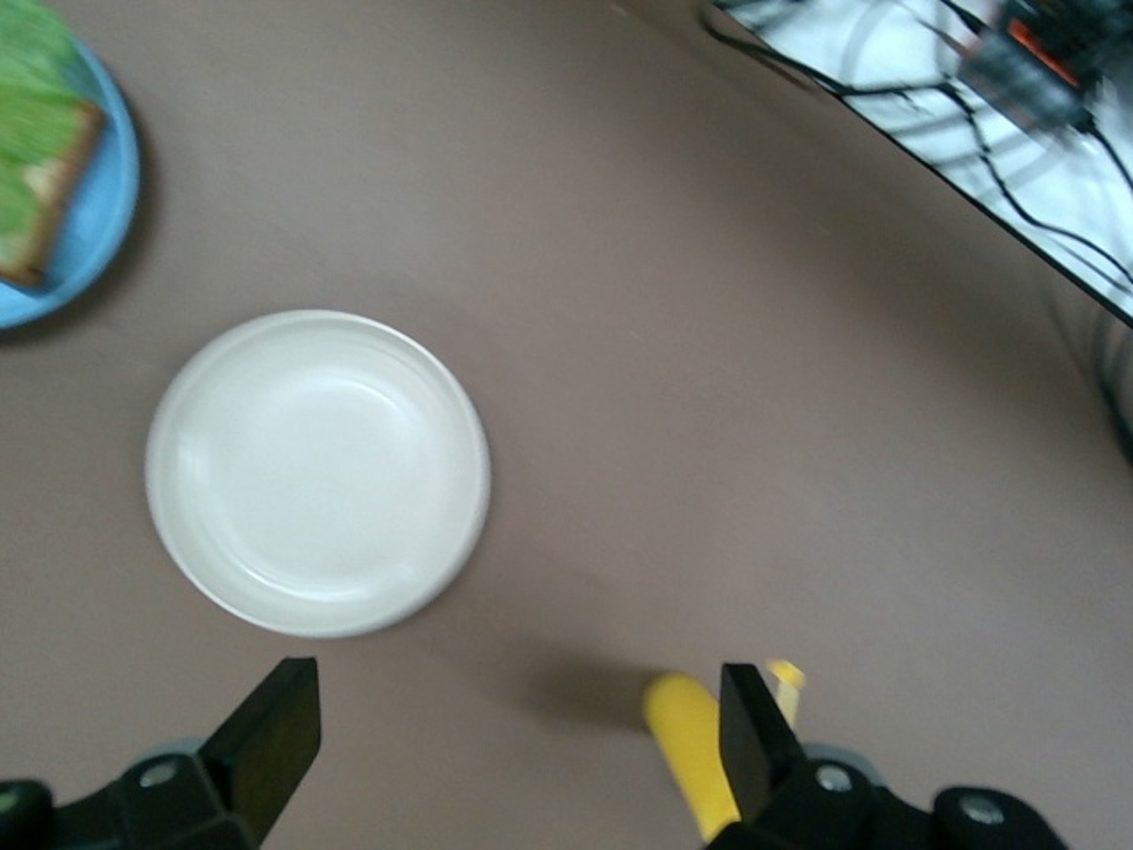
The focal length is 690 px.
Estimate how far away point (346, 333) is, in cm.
42.2
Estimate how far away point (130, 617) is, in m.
0.427
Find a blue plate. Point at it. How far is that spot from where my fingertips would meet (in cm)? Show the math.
Where the fingertips would meet: at (525, 677), depth ≈ 16.4 cm
Blue plate: at (103, 199), depth ≈ 41.0 cm
Ahead = object depth - fingertip depth = 41.0 - 16.4 = 24.6 cm
Right of the fingertips ≈ -27.2 cm
Down from the fingertips ≈ -19.8 cm
Distance = sqrt(ahead^2 + right^2 + down^2) = sqrt(24.6^2 + (-27.2)^2 + (-19.8)^2) = 41.7 cm
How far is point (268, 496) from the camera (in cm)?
42.9
